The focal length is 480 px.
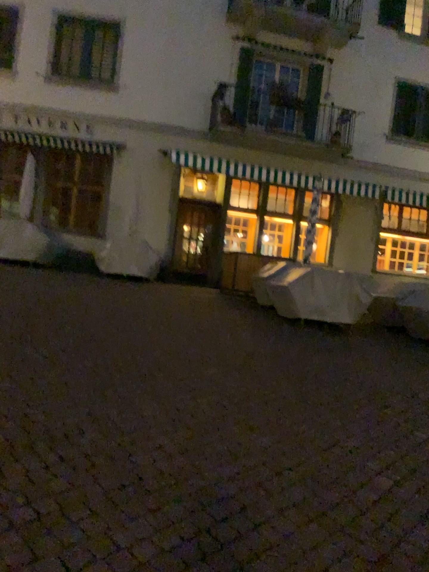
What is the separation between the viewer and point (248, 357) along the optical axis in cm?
483

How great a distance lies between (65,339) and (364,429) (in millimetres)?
2506

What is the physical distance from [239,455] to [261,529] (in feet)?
2.32

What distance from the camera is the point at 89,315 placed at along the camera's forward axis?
16.3 feet

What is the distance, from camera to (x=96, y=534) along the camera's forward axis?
1820mm

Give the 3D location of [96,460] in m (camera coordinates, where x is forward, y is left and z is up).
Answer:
(2.41, 0.60, -0.91)

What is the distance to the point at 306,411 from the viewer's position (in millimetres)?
3559

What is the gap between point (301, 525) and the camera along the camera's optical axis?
2.08 metres

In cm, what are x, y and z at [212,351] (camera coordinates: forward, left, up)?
(475, 1, -71)

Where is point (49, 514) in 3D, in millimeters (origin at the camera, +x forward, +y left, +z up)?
(1929, 667, -950)

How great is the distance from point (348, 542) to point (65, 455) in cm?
140

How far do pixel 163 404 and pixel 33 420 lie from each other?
0.85 metres

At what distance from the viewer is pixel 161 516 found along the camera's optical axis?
6.61 ft

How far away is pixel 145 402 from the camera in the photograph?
3227 mm

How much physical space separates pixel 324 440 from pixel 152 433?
1.10 meters

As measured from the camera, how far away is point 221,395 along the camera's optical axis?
3.62 meters

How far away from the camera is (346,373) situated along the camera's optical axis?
4.79m
